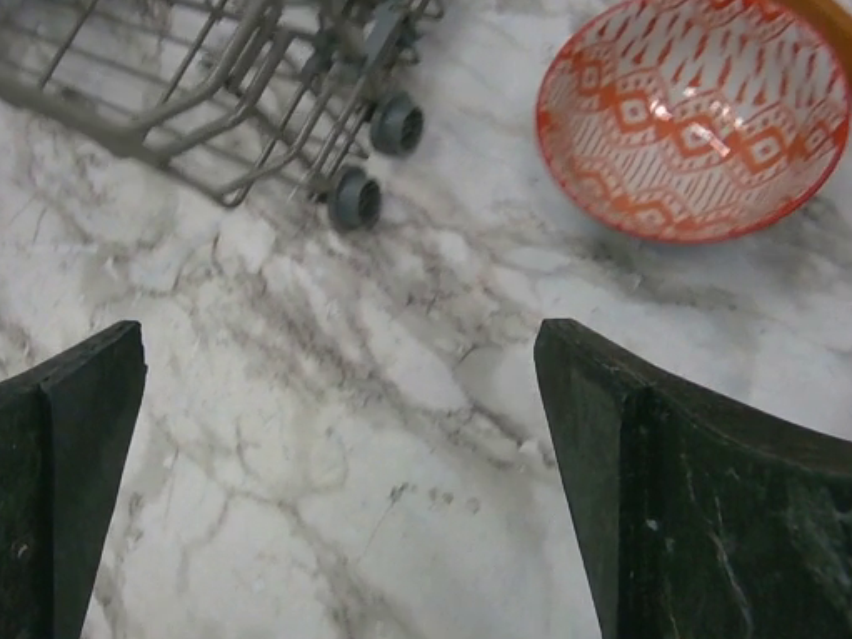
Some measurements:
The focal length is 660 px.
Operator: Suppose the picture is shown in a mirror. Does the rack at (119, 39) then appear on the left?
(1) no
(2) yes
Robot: 1
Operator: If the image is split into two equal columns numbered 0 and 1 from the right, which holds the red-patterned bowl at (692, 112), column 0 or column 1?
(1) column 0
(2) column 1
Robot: 1
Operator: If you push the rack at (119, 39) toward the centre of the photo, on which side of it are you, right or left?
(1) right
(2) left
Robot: 2
